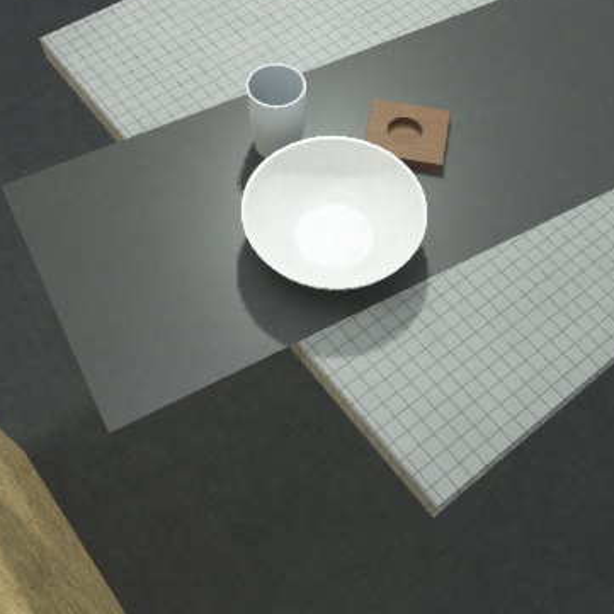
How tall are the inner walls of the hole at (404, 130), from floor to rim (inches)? Around 0.4 inches
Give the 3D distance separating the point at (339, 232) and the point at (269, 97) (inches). Around 5.7 inches
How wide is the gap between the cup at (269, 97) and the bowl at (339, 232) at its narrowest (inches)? Around 0.6 inches
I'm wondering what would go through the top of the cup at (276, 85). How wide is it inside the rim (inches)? Around 1.9 inches
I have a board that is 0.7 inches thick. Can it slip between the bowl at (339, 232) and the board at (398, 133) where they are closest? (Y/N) Y
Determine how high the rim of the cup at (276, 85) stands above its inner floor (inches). Around 2.7 inches
